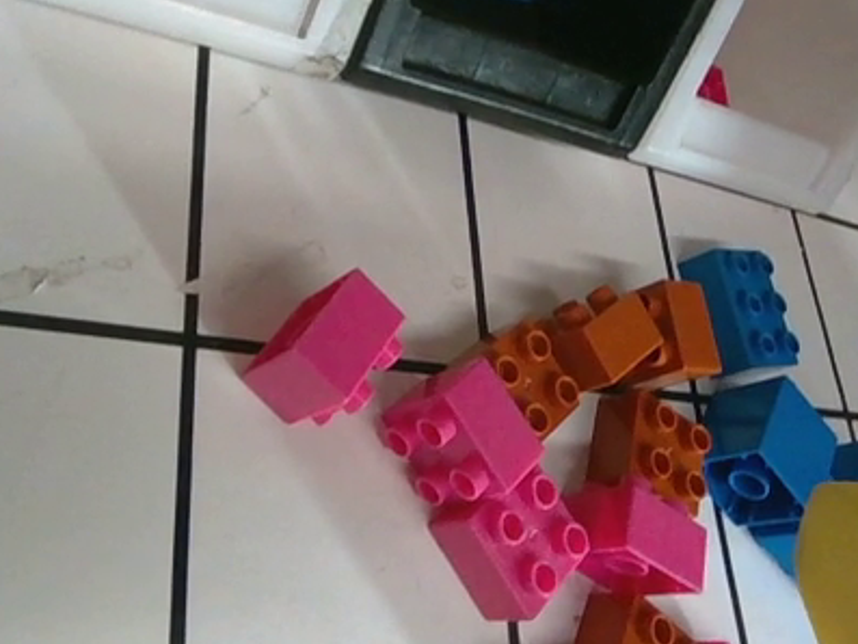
Q1. Which way is the blue brick at (x=753, y=336) from the fingertips, left or right, and how far? Use cm.
A1. Right: 14.4 centimeters

Q2. Along the direction of approach, how far does the magenta brick at (x=461, y=433) lie ahead of the tips? Use cm.
A2. 10.6 centimeters

Q3. How far apart are the fingertips and the pink brick at (x=336, y=338)? Use cm.
A3. 11.9 centimeters

Q4. To grab the magenta brick at (x=461, y=433), do I steer left or right?
A4. Right

Q5. Tool tip moves 9.1 centimeters along its heading. Still short of the blue brick at (x=753, y=336) afterwards?
A5. Yes

